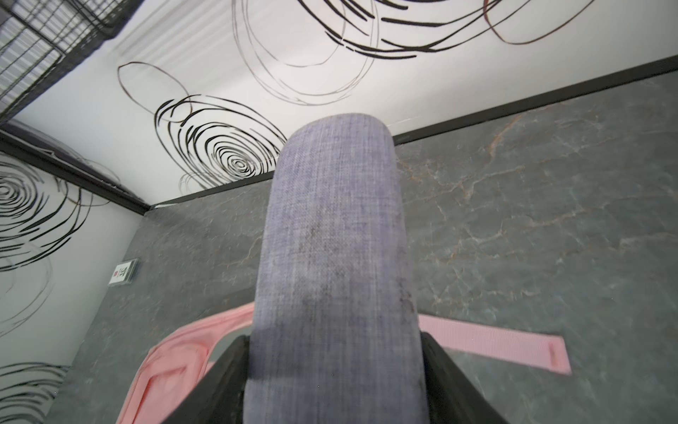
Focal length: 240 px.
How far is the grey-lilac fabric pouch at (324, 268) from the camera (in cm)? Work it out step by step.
Real size: about 5.7 cm
Endpoints: (259, 268), (411, 268)
Size in the image = 411 - 259 = 152 px
Distance from the camera = focal length * real size / size in the image = 240 * 5.7 / 152 = 9.0 cm
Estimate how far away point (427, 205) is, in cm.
32.5
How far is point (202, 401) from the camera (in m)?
0.06
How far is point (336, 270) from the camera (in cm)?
7.9
